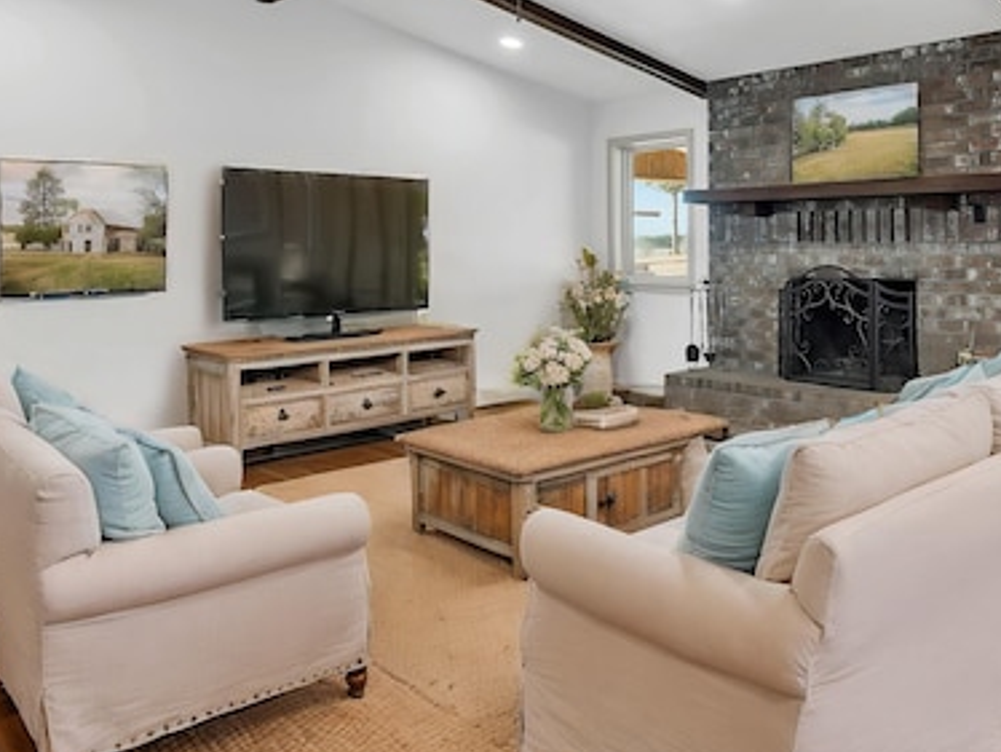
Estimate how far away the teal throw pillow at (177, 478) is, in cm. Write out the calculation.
Edges: (128, 428), (175, 528)
Real span: about 27.6 cm
Span in the image = sqrt((175 - 128)^2 + (528 - 428)^2) = 110 px
Focal length: about 930 px
Depth = focal length * real span / span in the image = 930 * 27.6 / 110 = 233.3 cm
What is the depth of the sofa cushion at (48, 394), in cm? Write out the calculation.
Edges: (20, 405), (82, 405)
Real span: about 20.1 cm
Span in the image = 82 - 20 = 62 px
Depth = focal length * real span / span in the image = 930 * 20.1 / 62 = 301.5 cm
